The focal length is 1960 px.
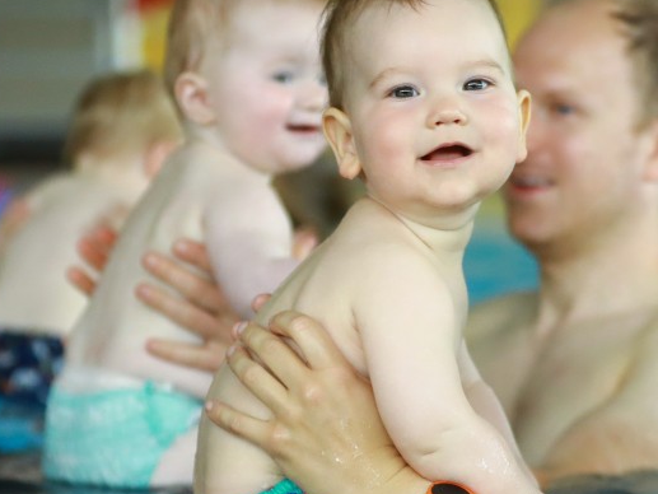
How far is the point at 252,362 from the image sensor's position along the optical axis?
8.80ft

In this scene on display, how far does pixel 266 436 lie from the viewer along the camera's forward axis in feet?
8.70

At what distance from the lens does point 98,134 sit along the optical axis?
5.33 meters

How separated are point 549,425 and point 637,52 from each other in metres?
0.76

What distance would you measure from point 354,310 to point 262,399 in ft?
0.56

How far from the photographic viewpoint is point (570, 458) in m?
3.69

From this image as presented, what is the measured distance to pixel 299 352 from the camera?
2650 mm

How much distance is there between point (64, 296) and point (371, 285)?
8.39 feet

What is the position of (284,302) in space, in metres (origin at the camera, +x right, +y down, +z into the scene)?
(-0.06, 0.08, 2.75)

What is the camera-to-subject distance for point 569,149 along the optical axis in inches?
150

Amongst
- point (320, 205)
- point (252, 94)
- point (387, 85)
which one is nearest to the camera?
point (387, 85)

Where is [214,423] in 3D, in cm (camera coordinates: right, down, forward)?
(-16, 25, 275)

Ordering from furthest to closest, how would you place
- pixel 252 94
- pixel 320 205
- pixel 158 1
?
pixel 158 1 > pixel 320 205 > pixel 252 94

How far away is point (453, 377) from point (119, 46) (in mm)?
17731

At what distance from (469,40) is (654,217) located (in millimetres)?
1399

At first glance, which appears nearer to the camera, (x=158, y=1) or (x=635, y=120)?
(x=635, y=120)

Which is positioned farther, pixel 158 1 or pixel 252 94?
pixel 158 1

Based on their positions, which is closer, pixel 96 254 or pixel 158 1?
pixel 96 254

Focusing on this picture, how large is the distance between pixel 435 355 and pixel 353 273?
0.16 m

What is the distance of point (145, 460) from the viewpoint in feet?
11.8

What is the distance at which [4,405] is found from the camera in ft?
16.9

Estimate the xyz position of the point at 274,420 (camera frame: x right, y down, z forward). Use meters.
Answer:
(-0.07, 0.24, 2.67)

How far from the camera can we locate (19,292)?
506 cm
